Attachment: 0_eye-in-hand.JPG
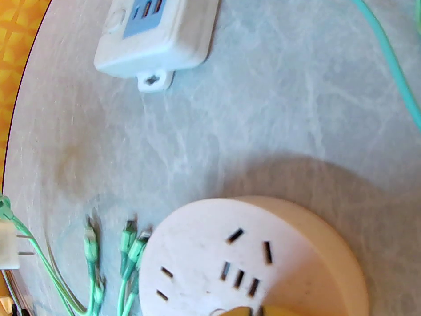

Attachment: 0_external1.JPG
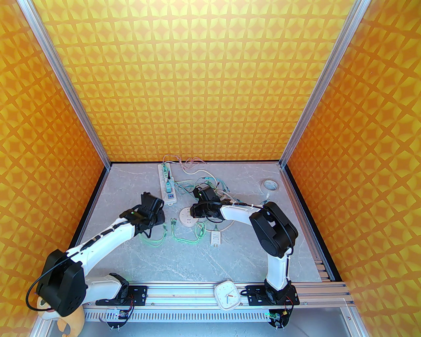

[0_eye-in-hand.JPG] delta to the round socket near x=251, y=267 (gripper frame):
Left by 1 mm, then up by 7 mm, then forward by 11 mm
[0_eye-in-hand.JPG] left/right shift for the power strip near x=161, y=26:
Left by 44 mm
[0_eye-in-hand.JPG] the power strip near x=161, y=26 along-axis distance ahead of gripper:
90 mm
